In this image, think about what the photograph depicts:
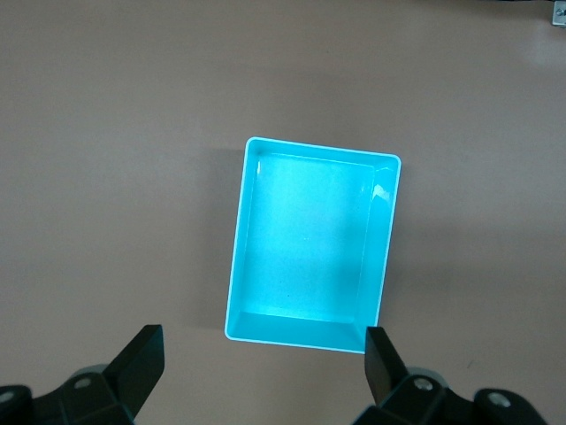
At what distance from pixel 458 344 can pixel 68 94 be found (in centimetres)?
86.4

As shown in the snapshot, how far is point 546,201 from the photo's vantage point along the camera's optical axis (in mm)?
647

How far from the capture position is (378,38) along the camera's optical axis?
0.616 meters

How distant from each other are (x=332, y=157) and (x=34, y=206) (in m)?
0.545

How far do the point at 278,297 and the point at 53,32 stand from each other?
0.619m

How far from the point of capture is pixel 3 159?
0.610 metres

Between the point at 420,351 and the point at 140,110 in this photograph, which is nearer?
the point at 140,110

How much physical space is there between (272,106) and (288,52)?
0.328 ft

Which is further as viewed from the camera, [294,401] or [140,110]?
[294,401]

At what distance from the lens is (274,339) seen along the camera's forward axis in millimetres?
558

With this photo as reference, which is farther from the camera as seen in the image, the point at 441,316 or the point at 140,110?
the point at 441,316

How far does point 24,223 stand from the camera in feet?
2.032

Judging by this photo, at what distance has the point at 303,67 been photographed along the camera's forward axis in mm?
615

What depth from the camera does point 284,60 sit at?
2.012 ft

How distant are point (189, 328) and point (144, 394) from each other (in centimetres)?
54.4

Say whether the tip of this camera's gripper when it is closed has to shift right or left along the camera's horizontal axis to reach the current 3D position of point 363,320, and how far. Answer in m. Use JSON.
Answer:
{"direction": "right", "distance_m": 0.147}

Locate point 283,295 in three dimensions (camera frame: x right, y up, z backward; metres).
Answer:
(-0.004, -0.148, -0.645)

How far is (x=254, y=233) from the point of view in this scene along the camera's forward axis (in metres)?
0.634

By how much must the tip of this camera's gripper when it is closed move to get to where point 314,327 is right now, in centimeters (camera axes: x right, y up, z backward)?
(6.2, -13.9, -45.9)

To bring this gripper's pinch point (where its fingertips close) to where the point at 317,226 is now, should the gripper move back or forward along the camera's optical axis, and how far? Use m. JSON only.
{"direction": "forward", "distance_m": 0.473}

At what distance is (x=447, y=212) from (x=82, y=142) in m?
0.684

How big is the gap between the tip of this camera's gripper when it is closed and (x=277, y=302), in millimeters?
492

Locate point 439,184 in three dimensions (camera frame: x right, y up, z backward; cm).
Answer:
(28.7, 5.9, -63.9)

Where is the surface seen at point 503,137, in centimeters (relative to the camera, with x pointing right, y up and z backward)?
(40.8, 14.7, -63.6)

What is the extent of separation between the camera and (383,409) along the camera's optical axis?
0.091m
